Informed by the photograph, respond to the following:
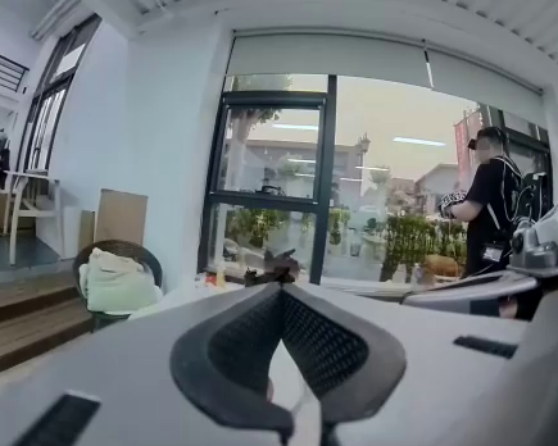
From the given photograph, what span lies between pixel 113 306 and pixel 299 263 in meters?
1.233

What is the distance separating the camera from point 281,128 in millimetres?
1373

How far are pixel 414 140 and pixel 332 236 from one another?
1.018 m

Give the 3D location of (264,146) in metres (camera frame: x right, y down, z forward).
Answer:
(-0.111, -0.588, 1.412)

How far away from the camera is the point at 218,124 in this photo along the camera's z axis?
4.592ft

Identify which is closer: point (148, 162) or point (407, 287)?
point (148, 162)

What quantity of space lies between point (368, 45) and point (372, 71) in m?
0.274

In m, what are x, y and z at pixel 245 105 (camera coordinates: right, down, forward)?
(-0.273, -0.938, 1.366)

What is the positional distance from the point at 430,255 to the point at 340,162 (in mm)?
1107

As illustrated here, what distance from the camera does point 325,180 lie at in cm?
129.7

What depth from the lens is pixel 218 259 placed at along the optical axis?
64.81 inches

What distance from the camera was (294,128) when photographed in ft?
4.450

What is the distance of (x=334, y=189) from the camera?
4.571 ft

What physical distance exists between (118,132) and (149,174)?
58.9 centimetres

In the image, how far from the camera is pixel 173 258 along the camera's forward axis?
1.258 m

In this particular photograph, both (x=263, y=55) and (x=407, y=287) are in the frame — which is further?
(x=407, y=287)

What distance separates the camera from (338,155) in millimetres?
1349

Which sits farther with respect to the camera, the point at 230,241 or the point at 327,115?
the point at 230,241

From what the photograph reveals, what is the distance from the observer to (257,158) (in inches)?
56.32

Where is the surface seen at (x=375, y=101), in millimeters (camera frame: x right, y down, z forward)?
(768, -933, 1241)

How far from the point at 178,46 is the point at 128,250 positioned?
1.675 meters
